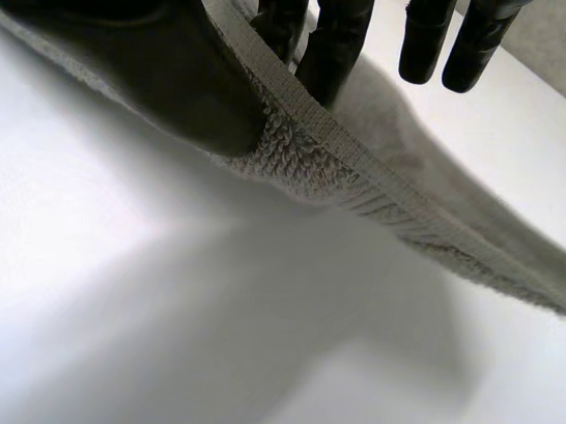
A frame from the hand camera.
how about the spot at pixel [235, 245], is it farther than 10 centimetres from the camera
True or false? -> True
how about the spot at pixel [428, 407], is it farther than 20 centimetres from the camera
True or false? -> True
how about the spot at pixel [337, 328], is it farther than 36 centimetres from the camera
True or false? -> False
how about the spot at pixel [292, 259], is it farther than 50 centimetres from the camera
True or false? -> False
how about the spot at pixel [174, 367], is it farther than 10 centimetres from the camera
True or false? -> True
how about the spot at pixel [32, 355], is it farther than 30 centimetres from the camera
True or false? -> False
